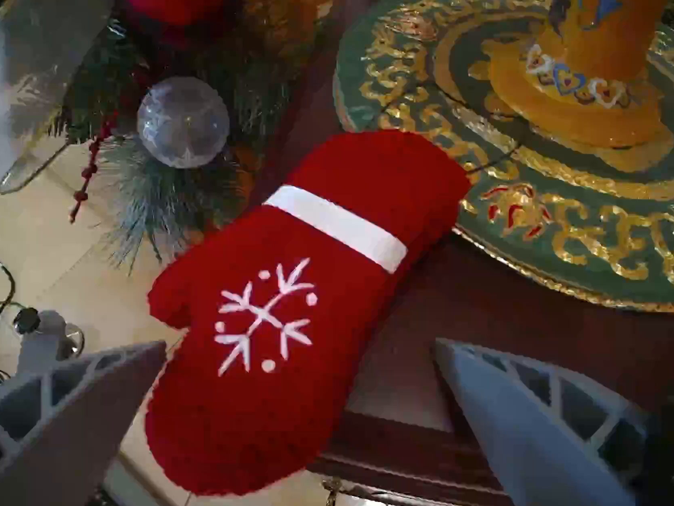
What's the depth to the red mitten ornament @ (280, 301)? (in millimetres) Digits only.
112
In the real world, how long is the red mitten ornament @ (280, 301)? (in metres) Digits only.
0.123
